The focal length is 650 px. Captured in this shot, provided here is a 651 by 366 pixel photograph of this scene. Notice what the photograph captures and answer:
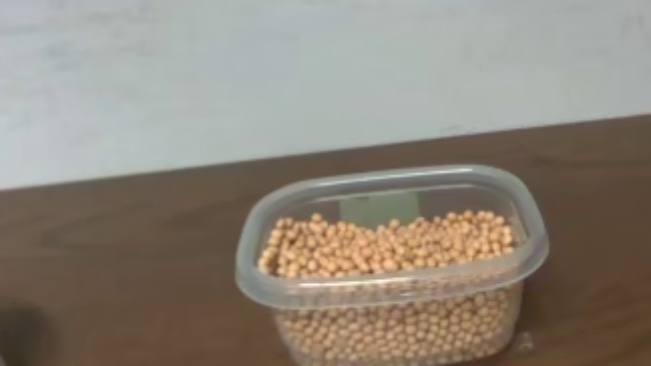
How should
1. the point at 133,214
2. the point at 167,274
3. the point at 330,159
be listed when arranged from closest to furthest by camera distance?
the point at 167,274 < the point at 133,214 < the point at 330,159

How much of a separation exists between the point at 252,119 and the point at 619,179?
32.9cm

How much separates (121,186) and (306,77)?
7.72 inches

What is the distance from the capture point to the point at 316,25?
0.583 meters

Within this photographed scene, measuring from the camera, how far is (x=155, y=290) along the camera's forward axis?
46.1 centimetres

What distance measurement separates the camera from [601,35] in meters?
0.587

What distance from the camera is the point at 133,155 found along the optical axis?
0.632 metres

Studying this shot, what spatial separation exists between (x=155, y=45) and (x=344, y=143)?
0.601 ft

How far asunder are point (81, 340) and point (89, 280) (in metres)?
0.072

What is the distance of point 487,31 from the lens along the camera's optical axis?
1.922 feet

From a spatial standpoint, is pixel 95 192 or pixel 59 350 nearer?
pixel 59 350

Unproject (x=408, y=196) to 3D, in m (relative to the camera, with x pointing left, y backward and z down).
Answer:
(-0.052, -0.398, 0.008)

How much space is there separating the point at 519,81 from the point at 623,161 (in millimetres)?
127

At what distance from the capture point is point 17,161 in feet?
2.083

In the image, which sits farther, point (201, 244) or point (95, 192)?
point (95, 192)

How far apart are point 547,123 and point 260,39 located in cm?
28.1

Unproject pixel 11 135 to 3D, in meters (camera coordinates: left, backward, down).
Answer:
(0.272, -0.624, -0.040)

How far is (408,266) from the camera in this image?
0.340 meters

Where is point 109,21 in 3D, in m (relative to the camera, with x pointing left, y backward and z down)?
(0.175, -0.583, -0.132)

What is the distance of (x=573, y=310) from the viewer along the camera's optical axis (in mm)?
371

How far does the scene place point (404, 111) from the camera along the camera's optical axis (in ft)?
2.023

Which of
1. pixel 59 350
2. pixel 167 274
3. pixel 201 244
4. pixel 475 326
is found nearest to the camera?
pixel 475 326

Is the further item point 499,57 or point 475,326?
point 499,57
